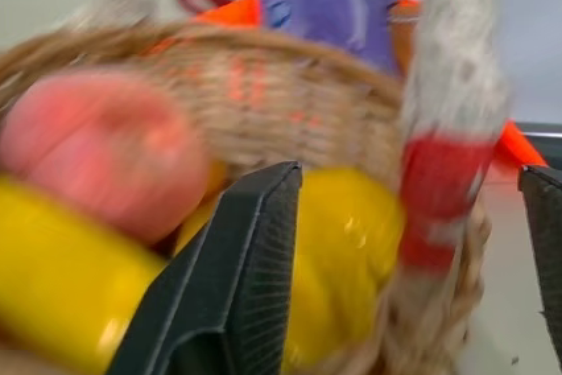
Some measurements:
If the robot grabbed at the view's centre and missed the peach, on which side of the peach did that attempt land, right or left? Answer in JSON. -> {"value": "right"}
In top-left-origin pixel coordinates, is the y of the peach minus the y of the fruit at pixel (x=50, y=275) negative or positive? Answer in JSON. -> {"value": "negative"}
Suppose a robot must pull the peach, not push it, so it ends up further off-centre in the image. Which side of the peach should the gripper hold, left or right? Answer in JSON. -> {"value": "left"}
